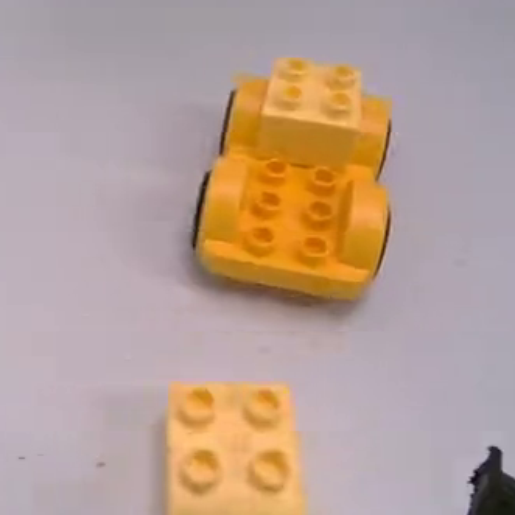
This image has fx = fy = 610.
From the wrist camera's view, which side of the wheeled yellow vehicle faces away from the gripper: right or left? Right.
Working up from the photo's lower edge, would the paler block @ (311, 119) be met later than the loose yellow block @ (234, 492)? Yes.
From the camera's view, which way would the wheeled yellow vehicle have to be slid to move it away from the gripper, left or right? Right.
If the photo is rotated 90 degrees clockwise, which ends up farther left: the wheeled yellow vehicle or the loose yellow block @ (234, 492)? The loose yellow block.
